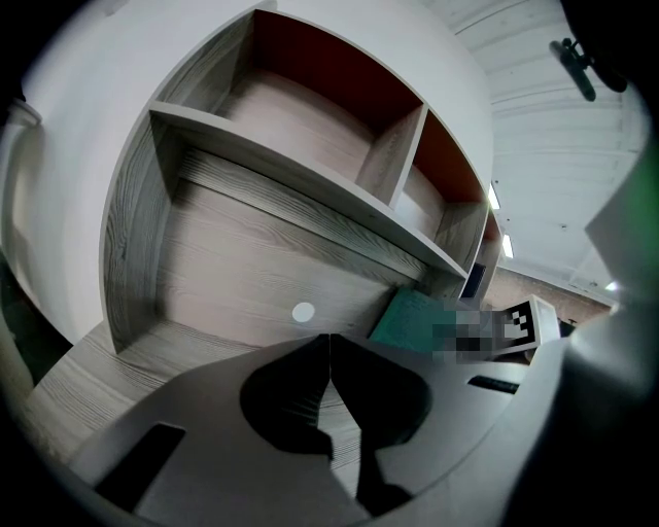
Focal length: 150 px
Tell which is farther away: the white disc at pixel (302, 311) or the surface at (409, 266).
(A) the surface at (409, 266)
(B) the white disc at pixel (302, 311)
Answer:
A
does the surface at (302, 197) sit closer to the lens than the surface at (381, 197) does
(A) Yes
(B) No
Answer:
B
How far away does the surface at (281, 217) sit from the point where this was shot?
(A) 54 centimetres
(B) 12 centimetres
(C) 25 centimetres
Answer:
C
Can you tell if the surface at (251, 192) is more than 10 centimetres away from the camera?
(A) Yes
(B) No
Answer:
A
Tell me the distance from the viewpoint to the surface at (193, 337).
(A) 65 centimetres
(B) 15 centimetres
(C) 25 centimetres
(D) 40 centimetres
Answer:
C
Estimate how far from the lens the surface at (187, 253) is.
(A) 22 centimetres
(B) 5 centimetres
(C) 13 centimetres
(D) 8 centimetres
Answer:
A
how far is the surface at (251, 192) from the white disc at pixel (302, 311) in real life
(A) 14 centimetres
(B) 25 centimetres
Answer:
B
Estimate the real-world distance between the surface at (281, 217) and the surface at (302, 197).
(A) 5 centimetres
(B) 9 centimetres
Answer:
A
